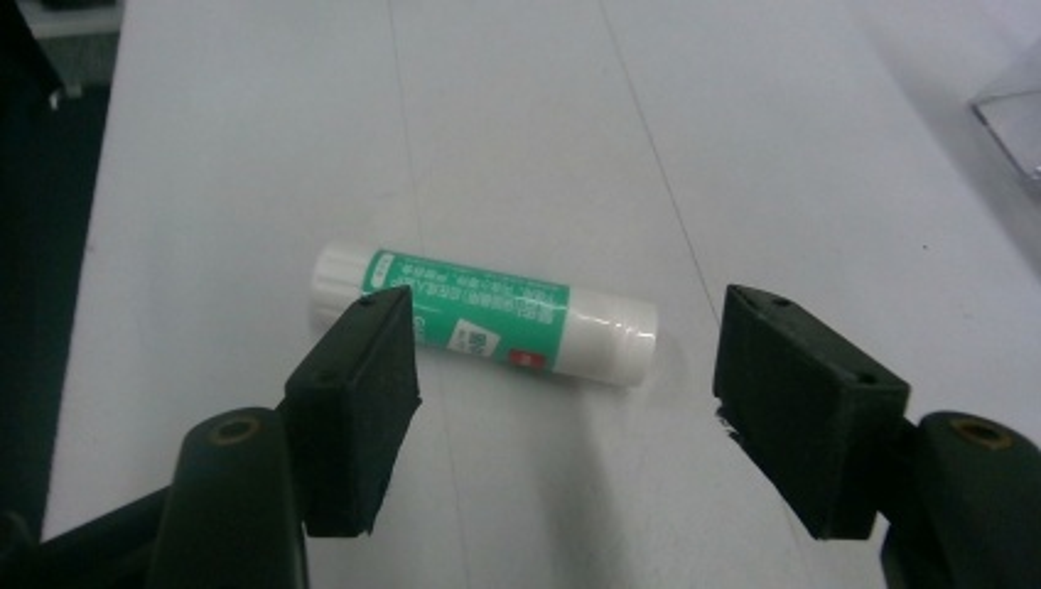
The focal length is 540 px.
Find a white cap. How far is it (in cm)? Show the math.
Pixel: (342, 266)
Opposite edges: (324, 325), (350, 243)
Span in pixels = √((350 - 324)² + (325 - 243)²) = 86 px
Actual span ≈ 2.5 cm
Depth = focal length × actual span / span in pixels = 540 × 2.5 / 86 = 15.7 cm
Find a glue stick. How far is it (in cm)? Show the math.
Pixel: (536, 325)
Opposite edges: (313, 277), (652, 348)
Span in pixels = √((652 - 313)² + (348 - 277)²) = 346 px
Actual span ≈ 9.5 cm
Depth = focal length × actual span / span in pixels = 540 × 9.5 / 346 = 14.8 cm
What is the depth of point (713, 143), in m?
0.207
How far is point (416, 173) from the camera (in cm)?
19.4
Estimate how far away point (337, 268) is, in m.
0.149
